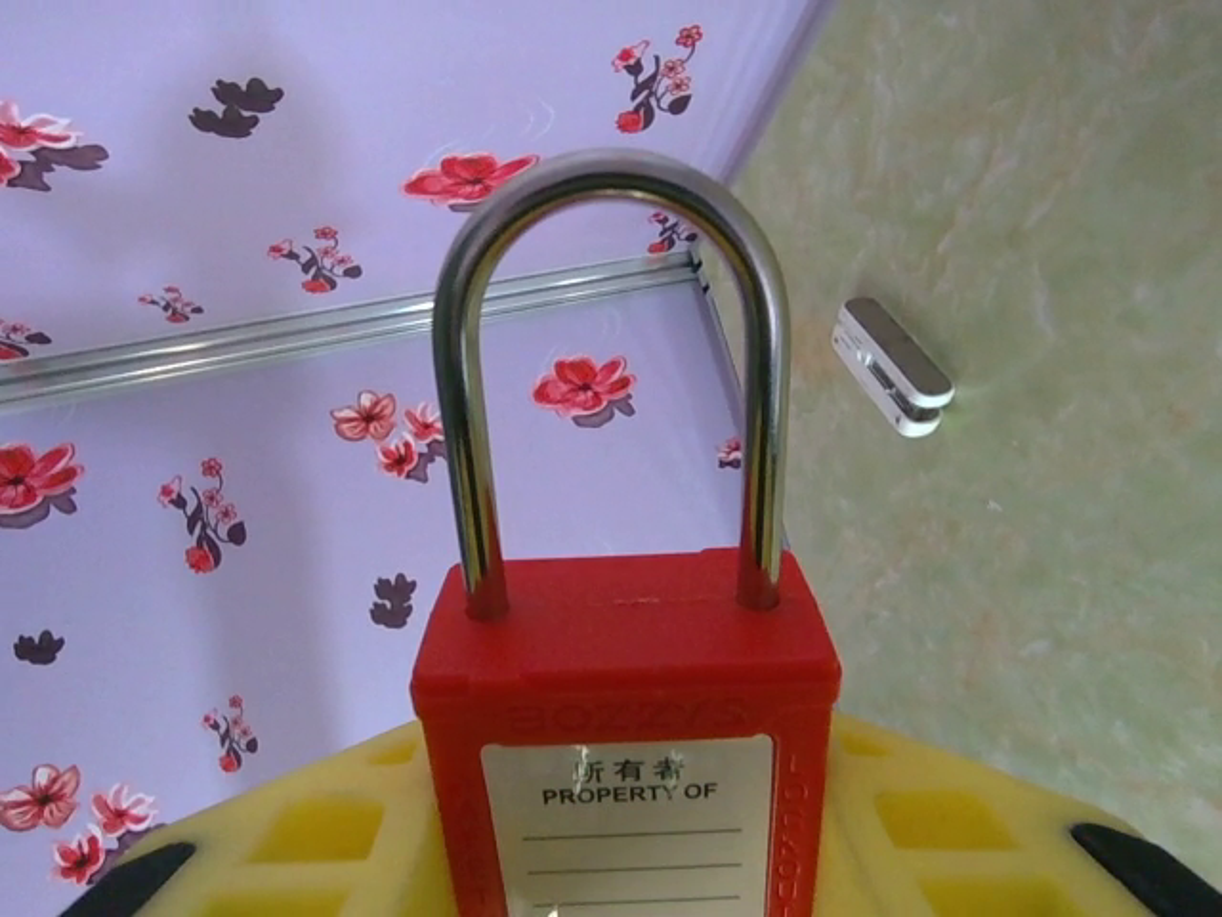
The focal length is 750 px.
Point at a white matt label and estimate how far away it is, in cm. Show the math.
Position in the image: (642, 830)
Edges: (498, 835), (769, 825)
Apparent size = sqrt((769 - 498)**2 + (835 - 825)**2) = 271 px
Actual size ~ 2.7 cm
Depth = focal length * actual size / apparent size = 750 * 2.7 / 271 = 7.5 cm
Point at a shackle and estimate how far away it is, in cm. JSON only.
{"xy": [566, 180], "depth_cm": 6.7}
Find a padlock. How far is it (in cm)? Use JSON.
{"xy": [625, 711], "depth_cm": 6.9}
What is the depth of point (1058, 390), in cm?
38.7
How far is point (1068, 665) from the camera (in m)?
0.42
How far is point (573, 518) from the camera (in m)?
0.82
